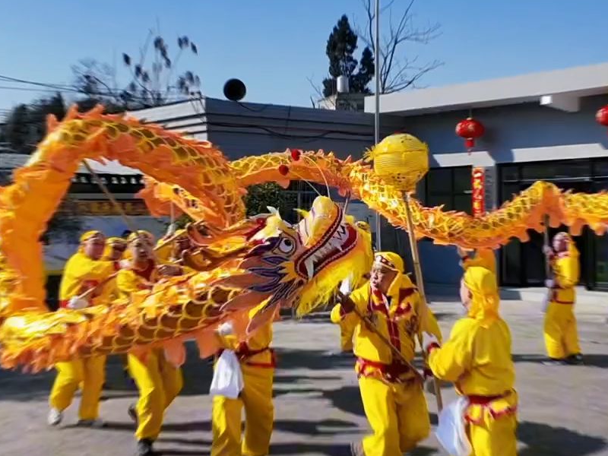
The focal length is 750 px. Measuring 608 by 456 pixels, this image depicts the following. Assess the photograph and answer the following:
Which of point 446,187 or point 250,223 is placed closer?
point 250,223

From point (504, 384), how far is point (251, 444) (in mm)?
2161

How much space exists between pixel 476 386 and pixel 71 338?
2.24 meters

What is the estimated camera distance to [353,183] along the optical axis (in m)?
8.96

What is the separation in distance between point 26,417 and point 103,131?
10.8ft

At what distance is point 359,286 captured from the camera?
5.66m

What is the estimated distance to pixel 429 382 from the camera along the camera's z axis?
15.8ft

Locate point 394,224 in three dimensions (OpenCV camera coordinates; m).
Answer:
(1.04, -0.04, 8.61)

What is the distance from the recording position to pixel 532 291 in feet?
49.4

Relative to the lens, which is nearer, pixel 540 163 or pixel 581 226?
pixel 581 226

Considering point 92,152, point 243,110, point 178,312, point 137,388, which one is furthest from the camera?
point 243,110

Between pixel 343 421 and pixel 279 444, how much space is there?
2.69ft

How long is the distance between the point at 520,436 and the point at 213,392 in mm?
2662

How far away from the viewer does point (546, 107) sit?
14589 mm

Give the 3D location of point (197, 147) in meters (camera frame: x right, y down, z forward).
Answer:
(-0.90, -0.68, 6.33)

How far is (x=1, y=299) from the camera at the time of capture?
463 cm

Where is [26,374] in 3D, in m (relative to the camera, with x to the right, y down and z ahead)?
(-3.17, 1.67, 8.72)

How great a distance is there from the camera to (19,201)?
184 inches

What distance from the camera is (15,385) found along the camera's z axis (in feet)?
27.3

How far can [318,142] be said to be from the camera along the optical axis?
1616 cm

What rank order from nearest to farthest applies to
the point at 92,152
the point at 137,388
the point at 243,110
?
the point at 92,152 < the point at 137,388 < the point at 243,110

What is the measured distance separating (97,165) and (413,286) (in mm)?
11697

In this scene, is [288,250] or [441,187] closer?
[288,250]
